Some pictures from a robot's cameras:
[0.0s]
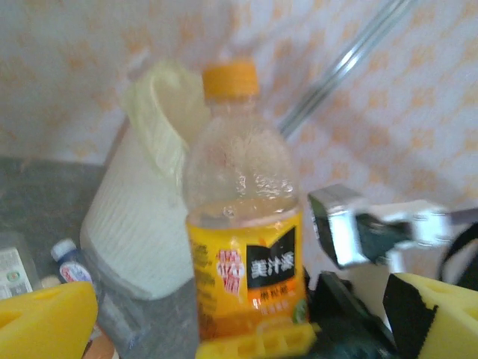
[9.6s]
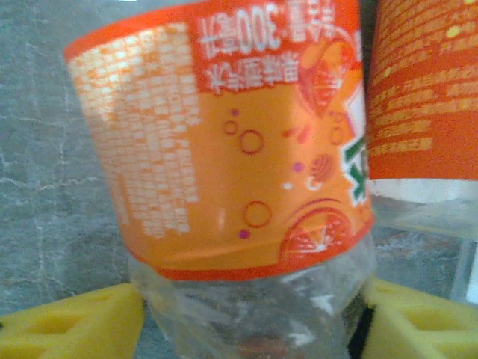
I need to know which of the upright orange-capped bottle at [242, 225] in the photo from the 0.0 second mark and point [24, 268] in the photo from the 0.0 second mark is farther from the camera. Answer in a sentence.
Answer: It's point [24, 268] in the photo from the 0.0 second mark.
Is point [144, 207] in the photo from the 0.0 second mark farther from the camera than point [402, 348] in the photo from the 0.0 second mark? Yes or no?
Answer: Yes
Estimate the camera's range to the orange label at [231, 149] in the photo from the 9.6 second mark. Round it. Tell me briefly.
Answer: Roughly 4 cm.
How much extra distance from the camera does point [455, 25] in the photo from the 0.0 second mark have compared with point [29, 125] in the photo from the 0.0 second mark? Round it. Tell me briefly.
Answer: Around 11 cm deeper.
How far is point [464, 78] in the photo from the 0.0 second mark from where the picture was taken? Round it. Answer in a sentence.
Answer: I'd say 59 cm.
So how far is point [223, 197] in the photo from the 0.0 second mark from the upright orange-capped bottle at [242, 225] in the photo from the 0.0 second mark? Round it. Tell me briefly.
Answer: Roughly 2 cm.
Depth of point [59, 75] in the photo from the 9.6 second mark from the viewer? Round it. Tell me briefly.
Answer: Maybe 9 cm.
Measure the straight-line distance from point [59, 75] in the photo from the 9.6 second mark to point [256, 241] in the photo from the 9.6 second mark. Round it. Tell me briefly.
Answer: Best guess: 8 cm.
